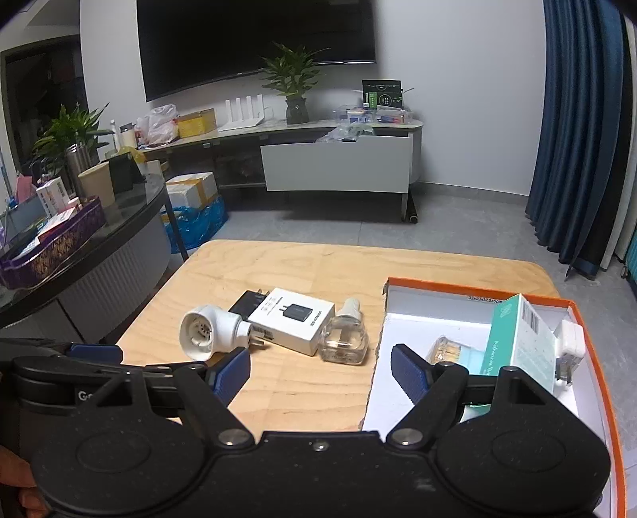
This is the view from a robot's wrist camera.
depth to the small jar at (444, 351): 221 millimeters
depth at the white charger box at (293, 321): 292 millimeters
the orange-rimmed white box at (478, 291)/the black charger at (248, 302) farther from lens: the black charger
the white adapter at (571, 343) depth value: 183 millimeters
camera-to-spot at (245, 400) distance: 249 millimeters
